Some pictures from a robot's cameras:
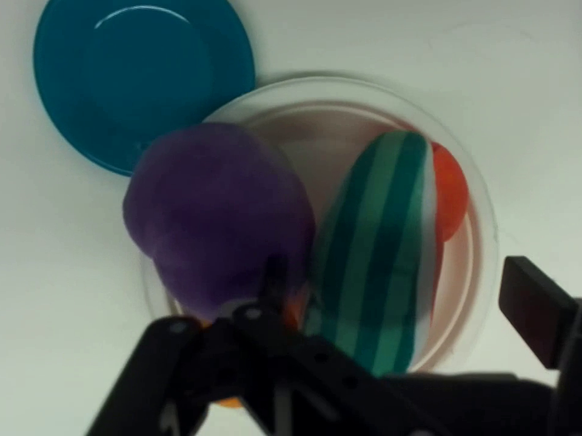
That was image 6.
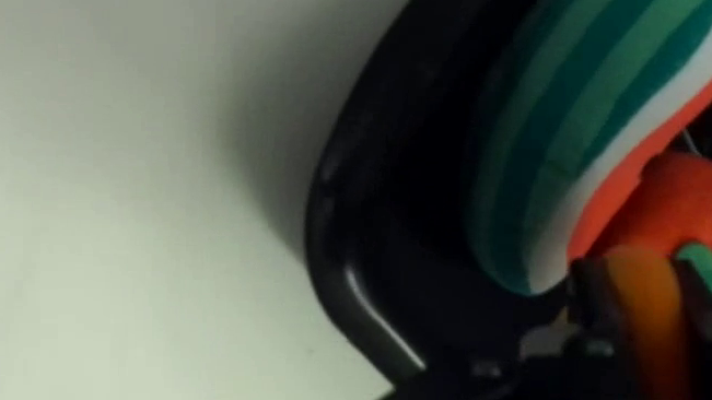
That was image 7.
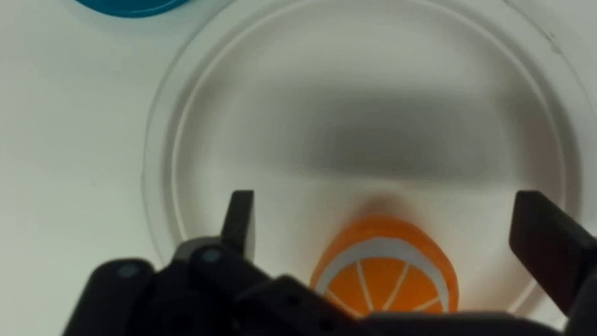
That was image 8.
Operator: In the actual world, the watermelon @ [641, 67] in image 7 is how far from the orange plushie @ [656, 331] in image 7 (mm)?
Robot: approx. 60 mm
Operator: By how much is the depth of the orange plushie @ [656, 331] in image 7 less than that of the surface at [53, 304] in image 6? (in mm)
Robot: 96 mm
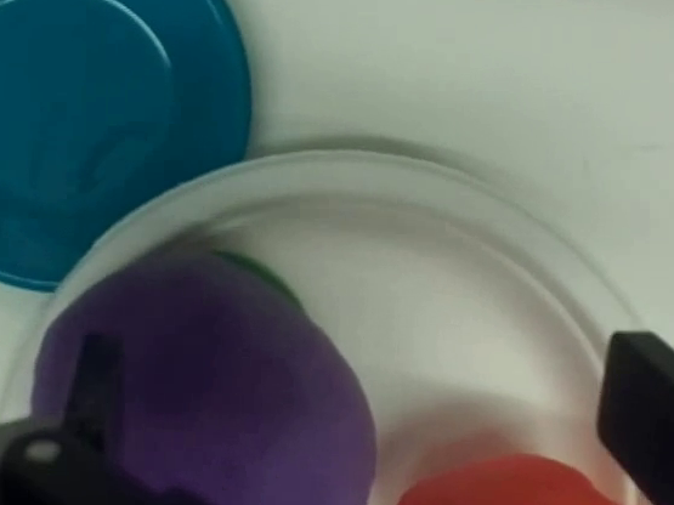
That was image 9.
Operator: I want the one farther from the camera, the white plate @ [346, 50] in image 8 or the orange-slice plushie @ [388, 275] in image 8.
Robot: the white plate
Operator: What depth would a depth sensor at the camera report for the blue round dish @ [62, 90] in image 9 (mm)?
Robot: approx. 225 mm
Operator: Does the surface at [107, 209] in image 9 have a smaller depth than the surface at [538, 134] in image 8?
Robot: nope
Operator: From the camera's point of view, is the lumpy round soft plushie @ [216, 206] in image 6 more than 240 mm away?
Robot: nope
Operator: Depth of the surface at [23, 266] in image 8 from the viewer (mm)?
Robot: approx. 245 mm
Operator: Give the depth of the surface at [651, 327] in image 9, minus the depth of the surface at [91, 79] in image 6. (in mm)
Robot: 43 mm
